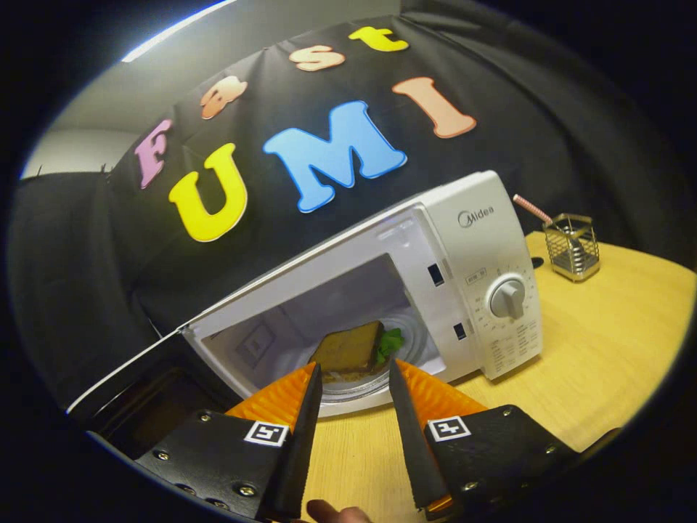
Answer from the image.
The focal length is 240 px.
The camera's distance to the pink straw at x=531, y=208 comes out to 29.3cm.
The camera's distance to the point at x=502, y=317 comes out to 17.4cm.
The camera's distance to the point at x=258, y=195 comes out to 64.1cm.
